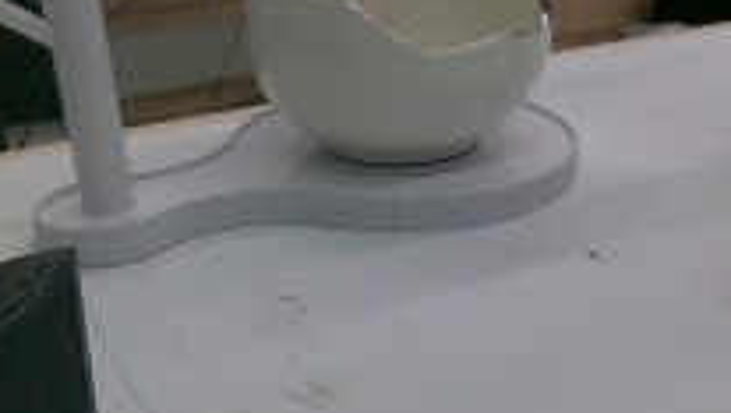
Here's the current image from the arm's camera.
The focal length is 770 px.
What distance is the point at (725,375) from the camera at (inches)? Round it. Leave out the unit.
9

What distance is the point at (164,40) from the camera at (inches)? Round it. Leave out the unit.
74

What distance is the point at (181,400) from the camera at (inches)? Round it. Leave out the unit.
8

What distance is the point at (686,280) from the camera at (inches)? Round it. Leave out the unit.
11

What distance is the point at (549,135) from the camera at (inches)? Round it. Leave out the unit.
15

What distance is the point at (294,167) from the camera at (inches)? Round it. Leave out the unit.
13

